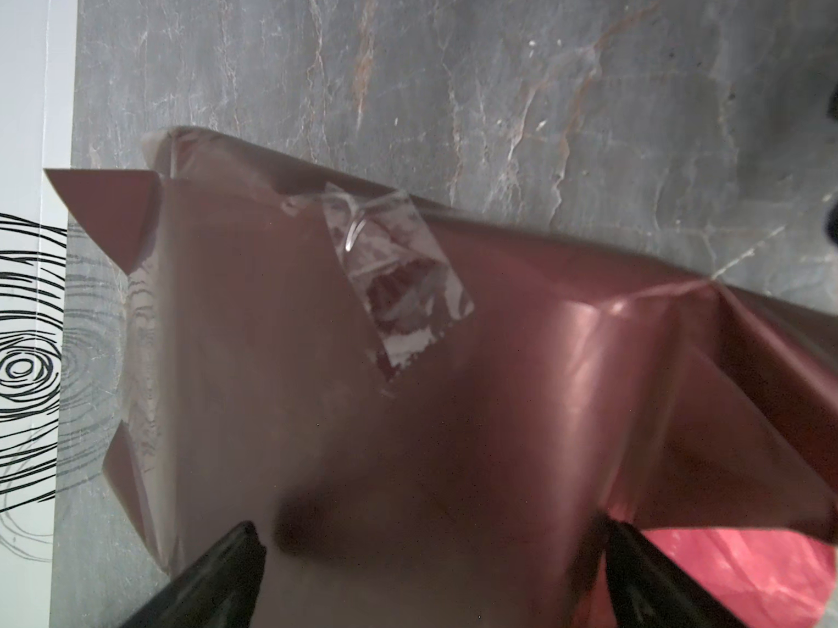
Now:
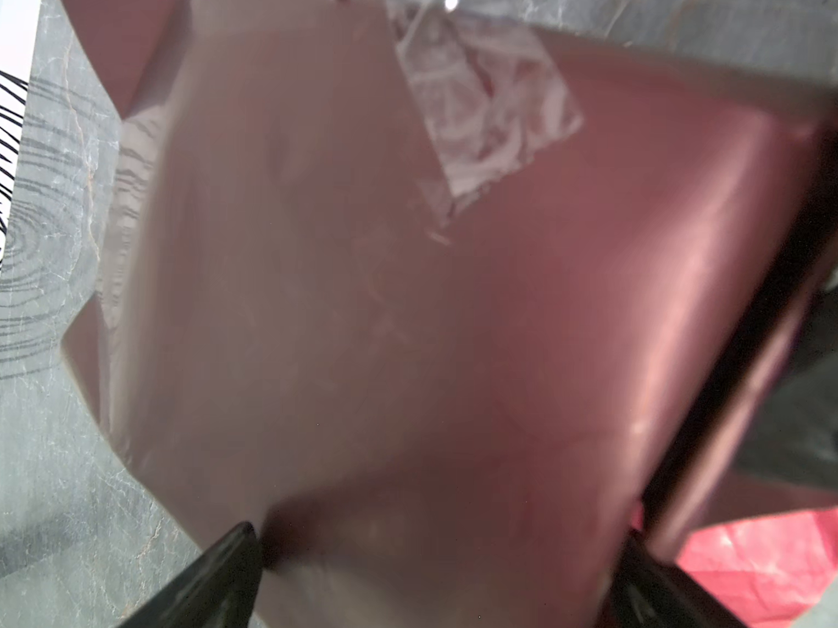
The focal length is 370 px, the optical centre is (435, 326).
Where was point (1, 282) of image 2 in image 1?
[61, 402]
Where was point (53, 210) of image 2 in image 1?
[97, 334]
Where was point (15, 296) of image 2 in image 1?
[73, 412]
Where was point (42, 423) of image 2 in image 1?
[106, 525]
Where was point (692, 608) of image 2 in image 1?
on the gripper
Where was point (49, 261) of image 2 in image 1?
[97, 379]
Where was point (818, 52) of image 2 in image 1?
[703, 106]
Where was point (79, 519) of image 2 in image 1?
hidden
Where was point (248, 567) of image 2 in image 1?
on the gripper
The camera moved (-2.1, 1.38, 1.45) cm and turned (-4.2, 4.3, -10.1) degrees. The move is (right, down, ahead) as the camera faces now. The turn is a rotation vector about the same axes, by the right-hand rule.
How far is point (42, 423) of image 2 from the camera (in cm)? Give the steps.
Match in image 1: (106, 525)
Lens distortion: small, but non-square pixels can throw off triangulation
Estimated depth ≈ 32.1 cm
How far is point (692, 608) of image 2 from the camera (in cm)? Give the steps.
Match in image 1: it moves with the camera, so can't triangulate
Estimated depth ≈ 6.5 cm
